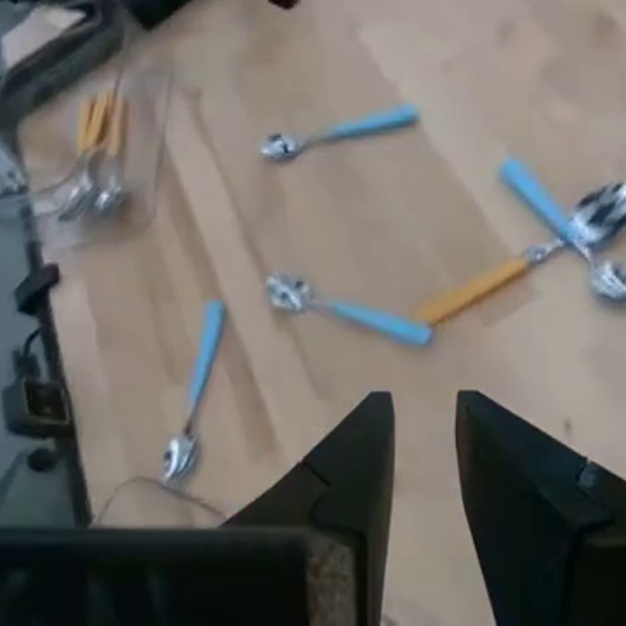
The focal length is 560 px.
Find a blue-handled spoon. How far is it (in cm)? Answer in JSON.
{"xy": [282, 148], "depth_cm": 54.8}
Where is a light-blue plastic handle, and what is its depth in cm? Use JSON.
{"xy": [402, 329], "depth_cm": 44.5}
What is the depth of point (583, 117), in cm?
46.5
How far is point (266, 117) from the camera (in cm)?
58.2
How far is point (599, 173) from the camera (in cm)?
44.4
